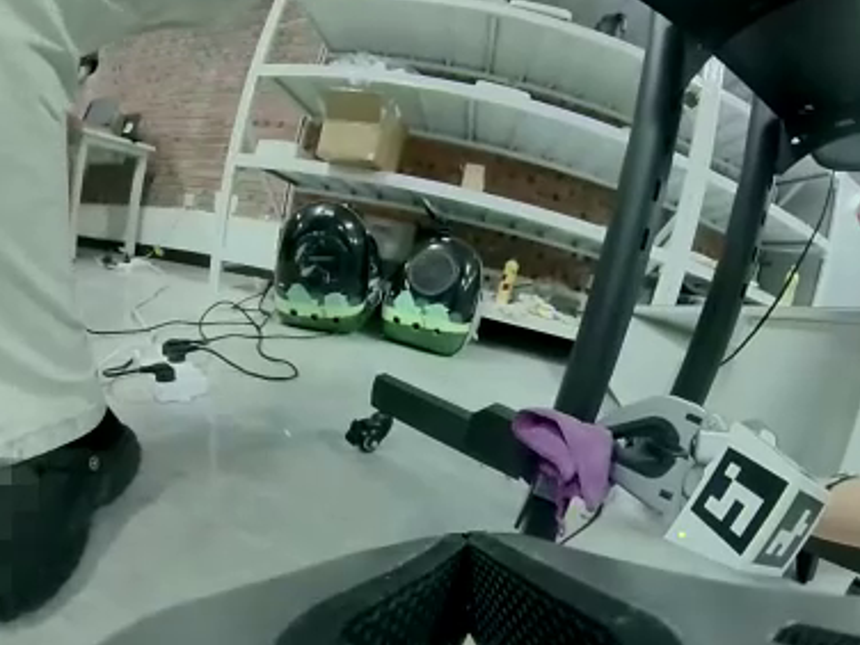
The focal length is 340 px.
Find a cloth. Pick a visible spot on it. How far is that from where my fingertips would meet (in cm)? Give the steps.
Where the fingertips would meet: pixel (481, 528), depth ≈ 11.0 cm
Cloth: pixel (577, 451), depth ≈ 28.9 cm
Forward = object depth - fingertip depth = 28.9 - 11.0 = 17.9 cm
Right of the fingertips ≈ 9.7 cm
Down from the fingertips ≈ 1.9 cm
Total distance = sqrt(forward^2 + right^2 + down^2) = sqrt(17.9^2 + 9.7^2 + 1.9^2) = 20.4 cm
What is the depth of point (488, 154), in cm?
174.8
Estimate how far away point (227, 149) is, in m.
1.72
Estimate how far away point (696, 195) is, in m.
1.20
